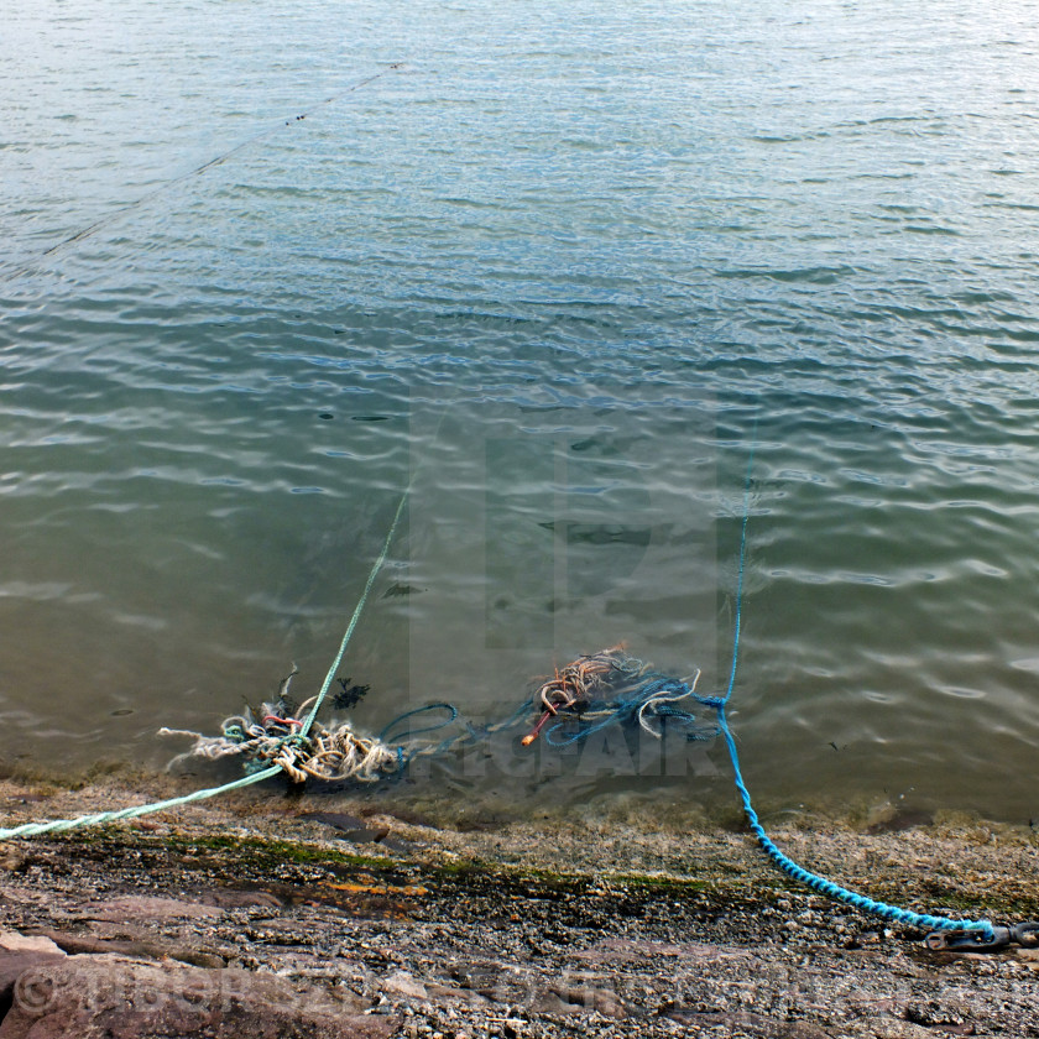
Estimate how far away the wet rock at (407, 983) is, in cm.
272.9
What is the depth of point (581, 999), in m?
2.77
